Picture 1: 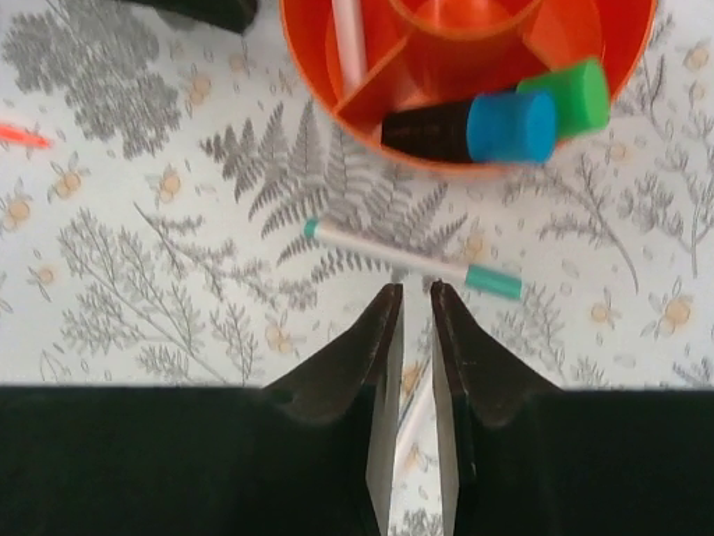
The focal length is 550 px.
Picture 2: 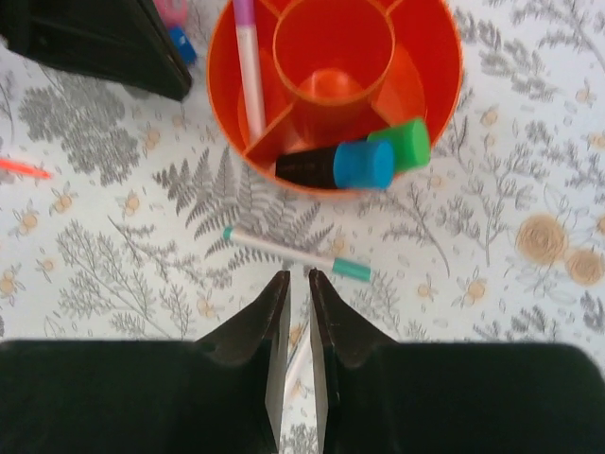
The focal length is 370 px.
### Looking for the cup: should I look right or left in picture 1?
right

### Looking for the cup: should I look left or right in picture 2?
right

